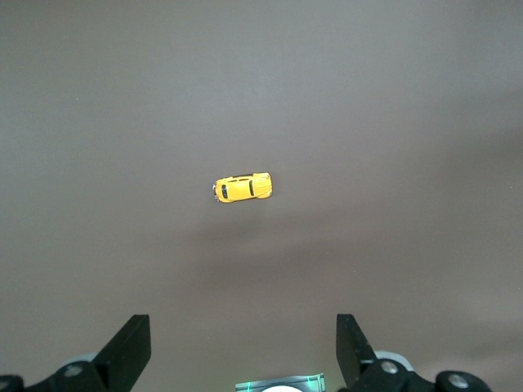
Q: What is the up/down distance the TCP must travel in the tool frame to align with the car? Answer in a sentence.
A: In the tool frame, the up-or-down offset from the tool line to the car is 2.0 in up.
